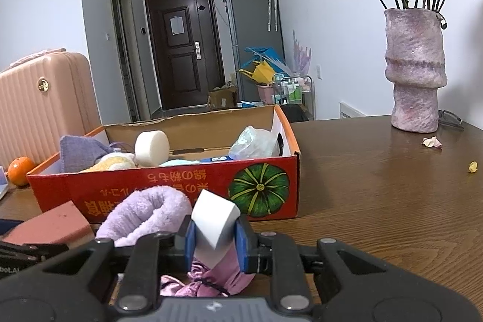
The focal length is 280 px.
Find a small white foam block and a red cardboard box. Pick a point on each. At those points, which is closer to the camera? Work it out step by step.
Small white foam block: pixel (215, 214), depth: about 12.8 cm
Red cardboard box: pixel (262, 187), depth: about 25.6 cm
Compare the depths: 12.8 < 25.6
Answer: small white foam block
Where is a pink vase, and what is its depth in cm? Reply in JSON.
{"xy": [415, 55], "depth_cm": 37.2}
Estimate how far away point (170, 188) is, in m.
0.251
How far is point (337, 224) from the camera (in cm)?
24.6
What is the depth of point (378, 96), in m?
0.959
